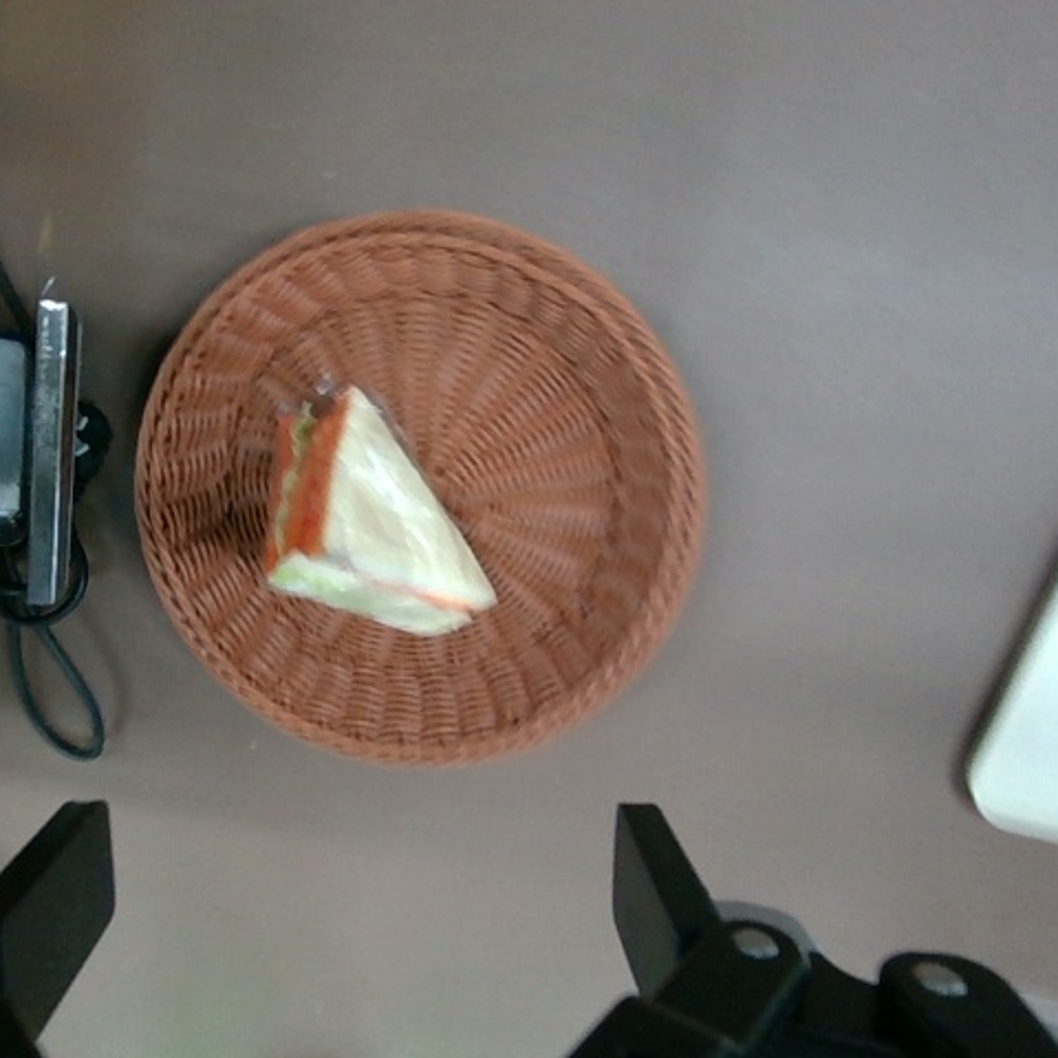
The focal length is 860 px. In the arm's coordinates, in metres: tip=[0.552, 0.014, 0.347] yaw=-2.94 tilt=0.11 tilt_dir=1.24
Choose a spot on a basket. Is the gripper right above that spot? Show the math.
Basket: at (583, 441)
Where the gripper would land: (441, 483)
Offset right in the picture ≈ 0.077 m
Offset up in the picture ≈ 0.022 m
Picture right, in the arm's axes = (cos(yaw), sin(yaw)) = (cos(-2.94), sin(-2.94)) = (-0.980, -0.200)
Picture up, in the arm's axes = (-sin(yaw), cos(yaw)) = (0.200, -0.980)
Move = offset right × picture right + offset up × picture up = 0.077 × (-0.980, -0.200) + 0.022 × (0.200, -0.980) = (-0.071, -0.037) m
Goal = tip + move = (0.552, 0.014) + (-0.071, -0.037) = (0.481, -0.023) m
Length of the move = √((-0.071)² + (-0.037)²) = 0.080 m
Lined up (within 0.02 m)? 0.080 ≥ 0.02, so no
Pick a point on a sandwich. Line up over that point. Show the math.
Sandwich: at (373, 527)
Where the gripper would land: (441, 483)
Offset right in the picture ≈ -0.028 m
Offset up in the picture ≈ -0.006 m
Picture right, in the arm's axes = (cos(yaw), sin(yaw)) = (cos(-2.94), sin(-2.94)) = (-0.980, -0.200)
Picture up, in the arm's axes = (-sin(yaw), cos(yaw)) = (0.200, -0.980)
Move = offset right × picture right + offset up × picture up = -0.028 × (-0.980, -0.200) + (-0.006) × (0.200, -0.980) = (0.026, 0.011) m
Goal = tip + move = (0.552, 0.014) + (0.026, 0.011) = (0.578, 0.025) m
Length of the move = √(0.026² + 0.011²) = 0.028 m
Lined up before moving (within 0.02 m)? 0.028 ≥ 0.02, so no
